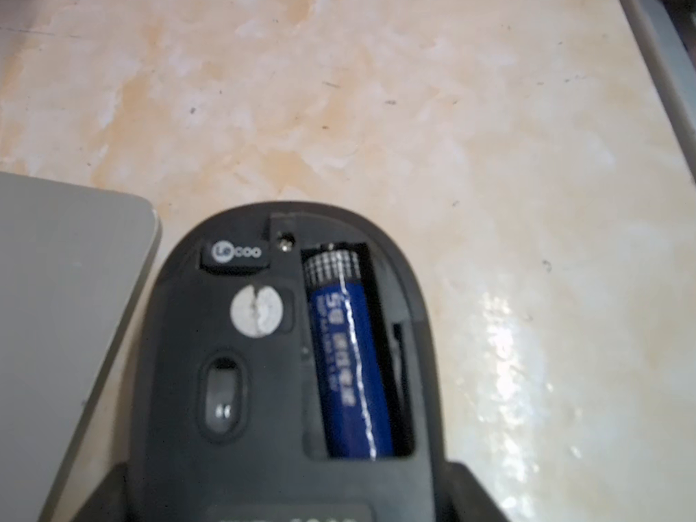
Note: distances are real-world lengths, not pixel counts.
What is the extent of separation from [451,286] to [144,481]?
8.7 centimetres

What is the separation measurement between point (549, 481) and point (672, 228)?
0.078 m

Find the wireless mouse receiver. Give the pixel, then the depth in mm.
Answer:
(238,255), 93 mm

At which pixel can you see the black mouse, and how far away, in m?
[282, 368], 0.084 m

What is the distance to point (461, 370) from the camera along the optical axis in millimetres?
120

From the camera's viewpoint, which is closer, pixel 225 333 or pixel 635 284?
pixel 225 333

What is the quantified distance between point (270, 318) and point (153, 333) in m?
0.022

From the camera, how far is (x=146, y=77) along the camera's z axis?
157 mm

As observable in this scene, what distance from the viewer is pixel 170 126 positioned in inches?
5.81

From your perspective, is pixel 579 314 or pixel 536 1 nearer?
pixel 579 314

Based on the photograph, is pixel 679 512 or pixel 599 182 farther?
pixel 599 182

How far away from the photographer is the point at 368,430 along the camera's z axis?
82 mm

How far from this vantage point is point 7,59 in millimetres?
157

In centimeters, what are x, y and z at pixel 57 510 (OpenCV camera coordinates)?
(-6.3, 5.0, 9.5)

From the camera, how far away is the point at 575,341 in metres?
0.125

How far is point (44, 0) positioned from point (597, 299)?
0.743 feet

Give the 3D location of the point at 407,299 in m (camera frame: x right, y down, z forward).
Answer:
(0.011, 0.007, 0.095)

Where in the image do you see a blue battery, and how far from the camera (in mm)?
(347,368), 86 mm

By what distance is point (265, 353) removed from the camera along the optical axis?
0.085 metres

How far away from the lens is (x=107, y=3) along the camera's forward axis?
0.175m
